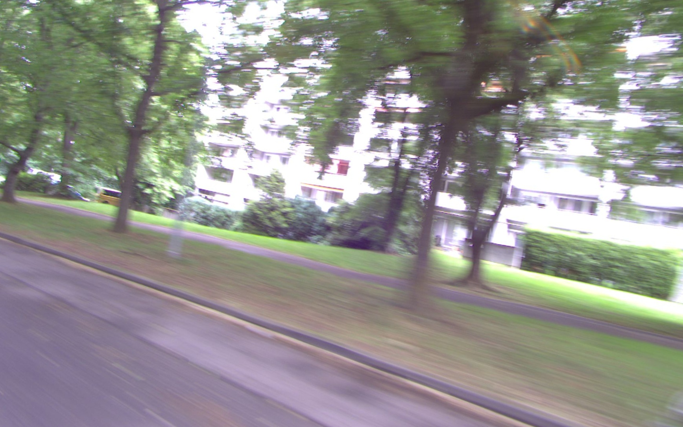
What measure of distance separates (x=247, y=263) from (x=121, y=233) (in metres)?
4.41

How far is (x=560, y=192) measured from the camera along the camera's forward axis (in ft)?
97.1

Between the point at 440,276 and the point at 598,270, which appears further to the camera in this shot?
the point at 598,270

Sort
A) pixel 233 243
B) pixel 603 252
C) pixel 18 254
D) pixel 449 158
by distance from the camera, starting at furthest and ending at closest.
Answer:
pixel 603 252
pixel 233 243
pixel 18 254
pixel 449 158

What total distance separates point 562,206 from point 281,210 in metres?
21.8

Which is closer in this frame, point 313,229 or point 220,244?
point 220,244

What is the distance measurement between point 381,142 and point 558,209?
16419 millimetres

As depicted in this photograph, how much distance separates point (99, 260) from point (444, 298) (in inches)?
307

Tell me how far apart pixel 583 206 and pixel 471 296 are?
2393cm

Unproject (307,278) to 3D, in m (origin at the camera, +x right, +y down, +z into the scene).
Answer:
(-0.77, 1.43, 8.86)

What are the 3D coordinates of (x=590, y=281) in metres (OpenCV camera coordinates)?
(13.56, 3.55, 20.72)

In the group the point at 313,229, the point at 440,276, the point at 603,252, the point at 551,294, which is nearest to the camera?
the point at 551,294

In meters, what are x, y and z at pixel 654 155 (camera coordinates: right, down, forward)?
(10.69, -1.92, 12.93)

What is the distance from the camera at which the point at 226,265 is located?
361 inches

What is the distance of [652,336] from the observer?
334 inches

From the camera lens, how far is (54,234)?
967 cm

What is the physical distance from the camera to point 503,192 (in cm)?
1409

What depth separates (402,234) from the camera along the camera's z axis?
24073mm

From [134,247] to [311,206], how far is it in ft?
61.9

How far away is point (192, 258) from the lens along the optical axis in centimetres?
926

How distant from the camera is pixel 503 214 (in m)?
12.5

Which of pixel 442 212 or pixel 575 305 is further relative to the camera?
pixel 575 305

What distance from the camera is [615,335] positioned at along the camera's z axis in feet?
25.9
